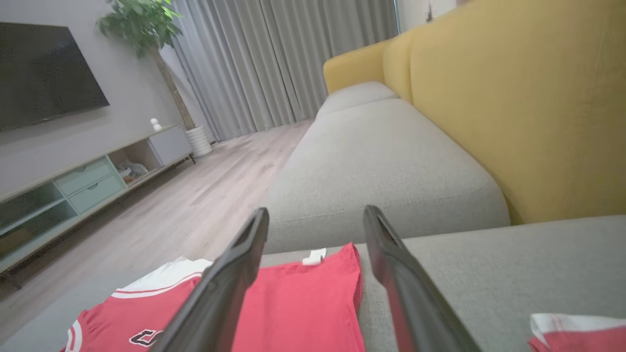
In camera coordinates, the spot at pixel (x=272, y=49) has a depth of 3.191 meters.
The picture puts the spot at pixel (x=287, y=329) at a depth of 0.243 meters.
The spot at pixel (x=311, y=18) appears at a camera distance of 2.964 meters.
